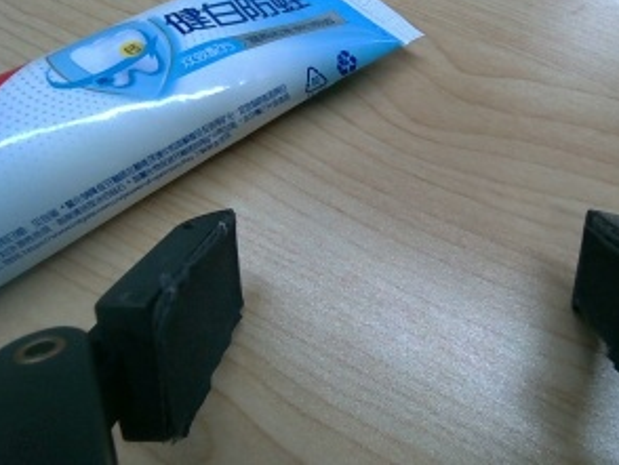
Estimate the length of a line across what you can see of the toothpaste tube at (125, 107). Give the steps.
Actual span: about 4.0 cm
Opposite edges: (84, 38), (169, 179)
Apparent span = sqrt((169 - 84)^2 + (179 - 38)^2) = 165 px
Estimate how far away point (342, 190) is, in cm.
12.0
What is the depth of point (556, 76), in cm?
13.9
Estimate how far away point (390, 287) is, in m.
0.11
